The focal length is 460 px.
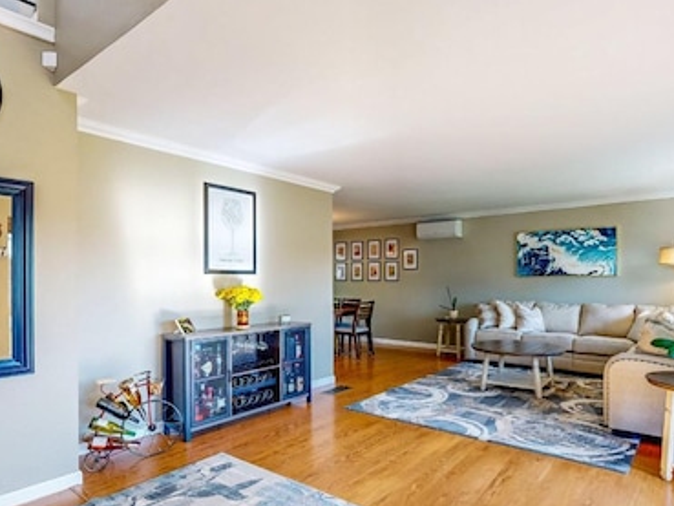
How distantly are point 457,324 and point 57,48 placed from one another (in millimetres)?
5656

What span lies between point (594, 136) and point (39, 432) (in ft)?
13.8

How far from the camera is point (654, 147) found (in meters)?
3.71

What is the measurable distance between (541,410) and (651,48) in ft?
9.78

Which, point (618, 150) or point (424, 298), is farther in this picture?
point (424, 298)

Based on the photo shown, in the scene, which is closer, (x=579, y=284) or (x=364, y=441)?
(x=364, y=441)

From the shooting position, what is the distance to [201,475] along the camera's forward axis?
2.77 metres

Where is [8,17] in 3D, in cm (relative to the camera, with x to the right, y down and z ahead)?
(-171, -122, 258)

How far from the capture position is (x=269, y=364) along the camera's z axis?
4.22m

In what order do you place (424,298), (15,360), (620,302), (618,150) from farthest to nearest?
(424,298), (620,302), (618,150), (15,360)

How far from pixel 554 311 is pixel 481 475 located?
4068 mm

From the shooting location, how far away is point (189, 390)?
3510mm

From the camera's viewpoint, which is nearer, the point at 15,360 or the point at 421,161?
the point at 15,360

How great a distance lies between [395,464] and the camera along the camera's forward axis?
2881 millimetres

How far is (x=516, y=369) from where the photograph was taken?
5.48m

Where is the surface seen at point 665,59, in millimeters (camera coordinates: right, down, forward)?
(1645, -958, 2233)

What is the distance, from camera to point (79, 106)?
310 centimetres

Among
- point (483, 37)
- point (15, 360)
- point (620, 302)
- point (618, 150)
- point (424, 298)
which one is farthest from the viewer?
point (424, 298)

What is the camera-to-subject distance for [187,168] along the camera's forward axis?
159 inches

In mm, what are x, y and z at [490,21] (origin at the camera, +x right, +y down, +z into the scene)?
(656, -972, 1948)

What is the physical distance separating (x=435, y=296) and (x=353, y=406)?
380cm

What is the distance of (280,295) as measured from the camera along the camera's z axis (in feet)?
15.8

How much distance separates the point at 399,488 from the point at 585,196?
15.9 ft
